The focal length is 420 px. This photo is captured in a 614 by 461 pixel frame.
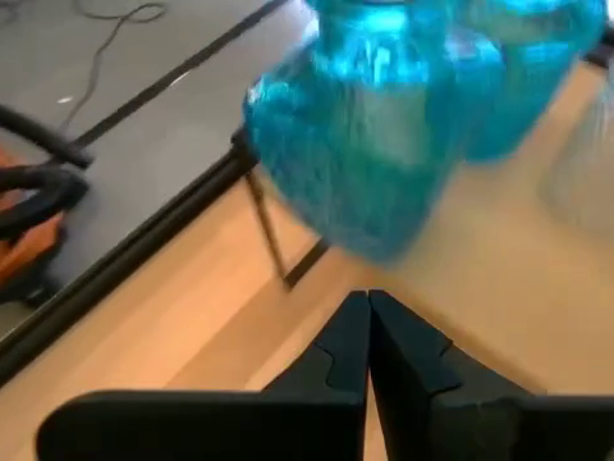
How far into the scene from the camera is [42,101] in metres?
1.768

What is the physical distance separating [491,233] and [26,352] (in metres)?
0.356

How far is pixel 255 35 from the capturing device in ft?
6.058

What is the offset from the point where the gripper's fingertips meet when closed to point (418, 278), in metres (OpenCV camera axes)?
(0.037, 0.002, 0.082)

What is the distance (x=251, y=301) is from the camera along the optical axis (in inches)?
13.84

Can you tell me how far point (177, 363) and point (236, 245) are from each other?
111 mm

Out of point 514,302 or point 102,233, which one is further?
point 102,233

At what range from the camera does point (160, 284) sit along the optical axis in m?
0.368

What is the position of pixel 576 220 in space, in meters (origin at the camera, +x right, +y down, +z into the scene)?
(0.131, -0.005, 0.194)

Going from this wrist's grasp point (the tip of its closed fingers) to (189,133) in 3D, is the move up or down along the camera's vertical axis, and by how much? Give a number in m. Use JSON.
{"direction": "up", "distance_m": 0.385}

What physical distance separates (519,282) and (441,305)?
3.8cm

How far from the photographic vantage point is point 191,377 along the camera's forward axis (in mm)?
324

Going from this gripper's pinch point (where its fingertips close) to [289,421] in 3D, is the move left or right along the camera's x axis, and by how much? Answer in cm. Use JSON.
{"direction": "left", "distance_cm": 1.7}

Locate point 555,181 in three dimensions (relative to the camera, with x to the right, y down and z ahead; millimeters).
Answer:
(123, -24, 198)

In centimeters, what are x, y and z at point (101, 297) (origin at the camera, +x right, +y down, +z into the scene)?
(-17.7, 5.8, 36.5)

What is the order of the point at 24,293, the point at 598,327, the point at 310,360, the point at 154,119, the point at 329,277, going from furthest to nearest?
1. the point at 154,119
2. the point at 24,293
3. the point at 329,277
4. the point at 598,327
5. the point at 310,360

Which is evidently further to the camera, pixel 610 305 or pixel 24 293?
pixel 24 293

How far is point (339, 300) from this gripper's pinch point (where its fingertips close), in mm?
239

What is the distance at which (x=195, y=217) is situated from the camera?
39.8 centimetres

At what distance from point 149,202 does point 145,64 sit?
747 mm

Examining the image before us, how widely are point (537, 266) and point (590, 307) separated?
2.7 cm

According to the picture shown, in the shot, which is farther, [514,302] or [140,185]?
[140,185]

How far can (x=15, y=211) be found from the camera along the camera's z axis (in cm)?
93.5

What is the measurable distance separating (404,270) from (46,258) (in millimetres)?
1327

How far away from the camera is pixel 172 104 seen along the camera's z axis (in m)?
1.678

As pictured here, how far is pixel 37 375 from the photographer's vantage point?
0.336 meters

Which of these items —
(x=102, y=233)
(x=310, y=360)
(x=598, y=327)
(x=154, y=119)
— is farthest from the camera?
(x=154, y=119)
